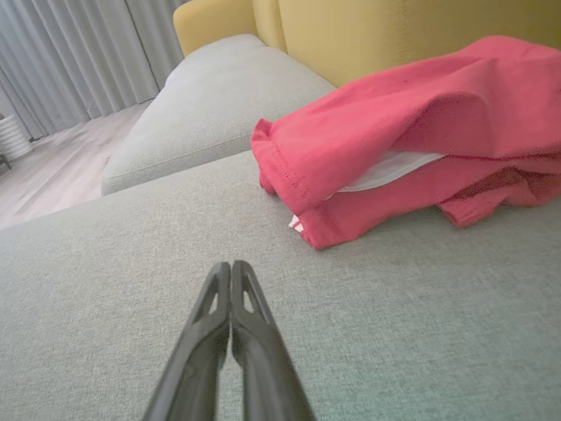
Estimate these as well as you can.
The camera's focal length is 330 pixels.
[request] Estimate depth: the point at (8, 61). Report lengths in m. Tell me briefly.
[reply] Relative to the camera, the point at (8, 61) sits at a depth of 3.125 m.
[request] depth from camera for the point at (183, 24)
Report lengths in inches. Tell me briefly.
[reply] The point at (183, 24) sits 101.3 in from the camera.
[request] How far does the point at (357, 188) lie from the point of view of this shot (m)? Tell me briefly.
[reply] From where the picture was taken, the point at (357, 188) is about 0.227 m away.
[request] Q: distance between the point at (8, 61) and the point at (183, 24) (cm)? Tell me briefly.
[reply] Measured in 3D, the distance from the point at (8, 61) to the point at (183, 24) is 215.9 cm.
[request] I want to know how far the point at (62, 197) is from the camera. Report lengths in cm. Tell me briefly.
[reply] From the viewpoint of this photo, the point at (62, 197) is 160.1 cm away.
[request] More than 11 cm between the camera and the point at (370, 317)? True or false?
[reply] True
